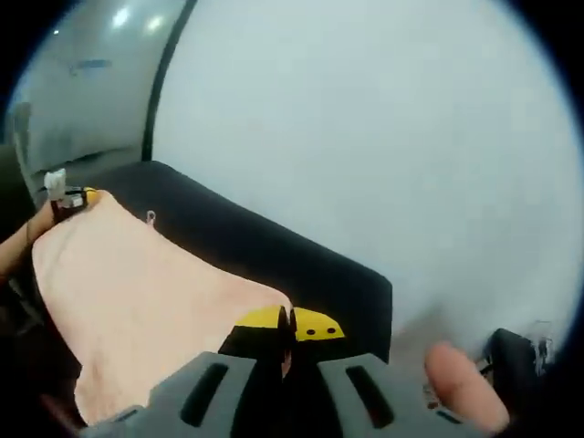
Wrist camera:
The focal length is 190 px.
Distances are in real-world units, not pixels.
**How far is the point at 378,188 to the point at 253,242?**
approximately 336 millimetres

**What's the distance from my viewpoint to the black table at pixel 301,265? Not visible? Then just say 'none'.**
approximately 455 millimetres

